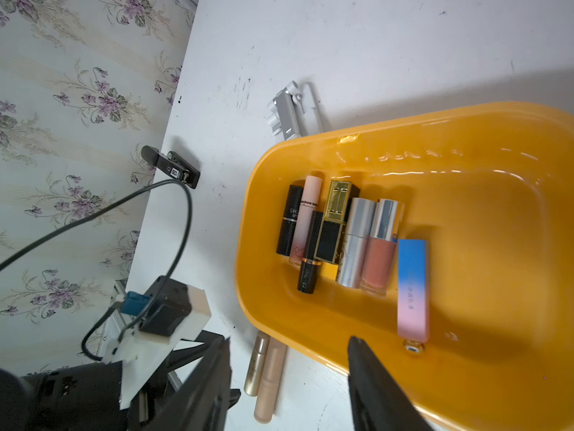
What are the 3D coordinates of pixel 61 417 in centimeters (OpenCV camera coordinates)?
(-16.4, 13.6, 17.3)

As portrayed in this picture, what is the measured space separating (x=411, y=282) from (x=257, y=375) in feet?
0.643

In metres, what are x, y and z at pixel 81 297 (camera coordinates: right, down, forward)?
(-0.514, 0.192, 0.598)

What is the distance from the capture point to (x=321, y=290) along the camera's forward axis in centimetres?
25.3

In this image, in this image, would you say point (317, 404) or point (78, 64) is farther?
point (78, 64)

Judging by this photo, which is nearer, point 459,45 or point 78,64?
point 459,45

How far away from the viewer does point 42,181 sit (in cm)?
50.0

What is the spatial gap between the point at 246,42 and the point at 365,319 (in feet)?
1.434

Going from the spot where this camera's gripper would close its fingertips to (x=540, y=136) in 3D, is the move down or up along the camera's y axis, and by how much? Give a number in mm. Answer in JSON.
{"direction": "up", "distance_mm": 89}

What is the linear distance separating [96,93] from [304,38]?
494mm

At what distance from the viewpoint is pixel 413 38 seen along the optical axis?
234 millimetres

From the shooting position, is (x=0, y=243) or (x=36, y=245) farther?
(x=36, y=245)

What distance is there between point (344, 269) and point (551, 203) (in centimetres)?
14.1

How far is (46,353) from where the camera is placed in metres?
0.571

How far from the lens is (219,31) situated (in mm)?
484

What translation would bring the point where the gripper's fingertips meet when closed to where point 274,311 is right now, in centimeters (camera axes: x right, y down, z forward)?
(-1.2, 4.1, 14.9)

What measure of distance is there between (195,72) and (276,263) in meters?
0.459

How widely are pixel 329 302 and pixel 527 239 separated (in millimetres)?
158

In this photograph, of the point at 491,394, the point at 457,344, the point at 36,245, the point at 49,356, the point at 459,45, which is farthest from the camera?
the point at 49,356

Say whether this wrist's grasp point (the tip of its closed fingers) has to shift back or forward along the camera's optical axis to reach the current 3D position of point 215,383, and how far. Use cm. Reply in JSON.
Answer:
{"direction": "back", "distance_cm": 1.8}

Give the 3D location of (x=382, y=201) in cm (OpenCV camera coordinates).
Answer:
(8.1, -1.1, 20.6)

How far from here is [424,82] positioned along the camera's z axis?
0.727ft

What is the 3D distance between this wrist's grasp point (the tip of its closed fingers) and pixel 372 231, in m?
0.140

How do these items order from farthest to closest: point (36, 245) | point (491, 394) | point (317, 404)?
point (36, 245) > point (317, 404) > point (491, 394)

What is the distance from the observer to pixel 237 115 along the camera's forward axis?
1.312 feet

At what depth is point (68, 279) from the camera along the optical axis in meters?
0.570

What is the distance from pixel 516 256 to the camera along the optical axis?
0.164 metres
